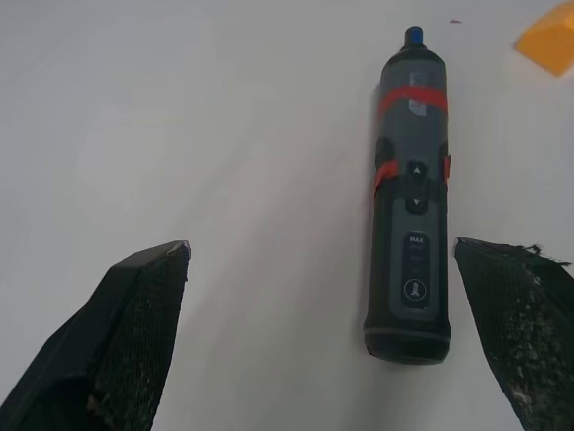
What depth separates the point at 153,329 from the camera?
3.06 inches

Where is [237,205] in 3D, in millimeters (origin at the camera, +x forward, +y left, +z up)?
(204, 26, 5)

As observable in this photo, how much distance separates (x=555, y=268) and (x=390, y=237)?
0.08m

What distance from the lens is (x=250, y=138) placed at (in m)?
0.22

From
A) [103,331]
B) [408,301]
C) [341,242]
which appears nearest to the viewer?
[103,331]

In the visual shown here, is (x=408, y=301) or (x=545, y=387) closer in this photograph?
(x=545, y=387)

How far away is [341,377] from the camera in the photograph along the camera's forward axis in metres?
0.16

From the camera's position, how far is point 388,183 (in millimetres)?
164

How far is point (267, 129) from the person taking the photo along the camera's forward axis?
0.734ft

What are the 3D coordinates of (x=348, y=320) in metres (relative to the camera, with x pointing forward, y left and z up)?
(0.170, -0.027, -0.046)

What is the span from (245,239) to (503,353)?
13.3cm

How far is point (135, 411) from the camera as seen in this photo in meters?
0.07

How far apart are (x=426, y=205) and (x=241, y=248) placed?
8.9 centimetres

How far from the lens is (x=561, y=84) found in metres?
0.21

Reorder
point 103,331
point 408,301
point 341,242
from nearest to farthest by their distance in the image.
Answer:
point 103,331 → point 408,301 → point 341,242

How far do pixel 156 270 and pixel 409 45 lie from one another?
186 mm

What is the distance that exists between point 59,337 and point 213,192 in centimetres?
15.0

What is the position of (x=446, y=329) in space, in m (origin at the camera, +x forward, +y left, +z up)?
(0.136, -0.056, -0.041)

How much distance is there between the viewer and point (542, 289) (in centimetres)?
6.8

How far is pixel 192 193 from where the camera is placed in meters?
0.21

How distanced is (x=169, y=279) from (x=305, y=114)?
15.8cm

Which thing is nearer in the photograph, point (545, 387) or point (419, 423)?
point (545, 387)

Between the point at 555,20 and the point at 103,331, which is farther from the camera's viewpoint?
the point at 555,20
